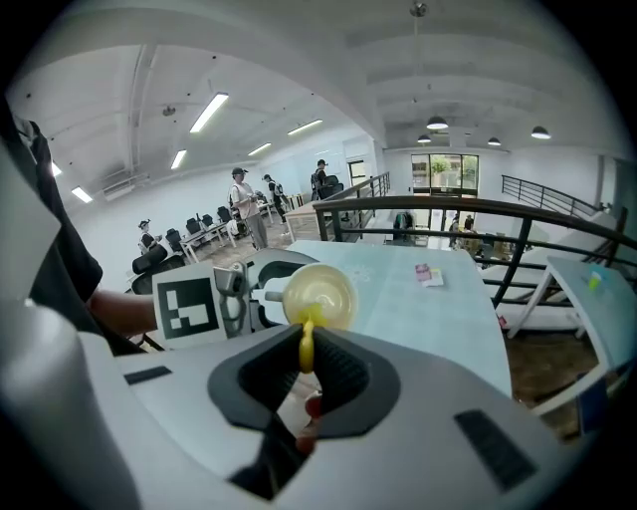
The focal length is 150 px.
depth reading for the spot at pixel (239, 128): 3.92 metres
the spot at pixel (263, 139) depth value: 5.19 metres
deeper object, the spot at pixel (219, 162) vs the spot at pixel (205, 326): The spot at pixel (219, 162)
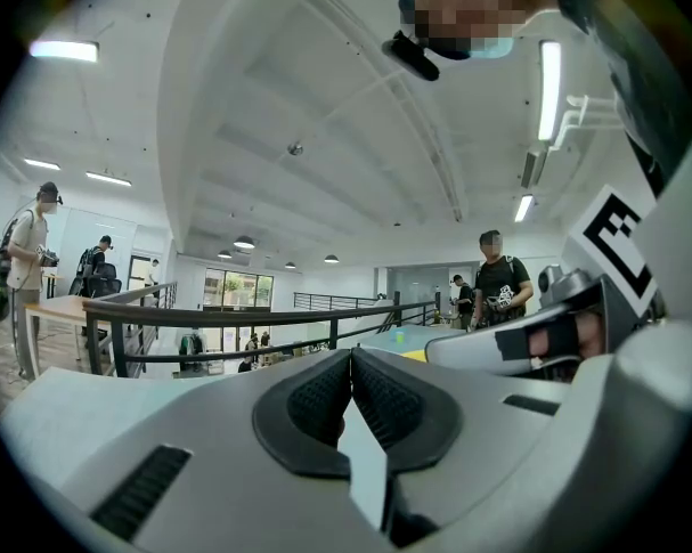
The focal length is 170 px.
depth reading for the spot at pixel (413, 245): 5.35 metres
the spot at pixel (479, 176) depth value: 2.61 metres
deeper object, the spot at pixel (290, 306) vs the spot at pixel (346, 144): The spot at pixel (290, 306)
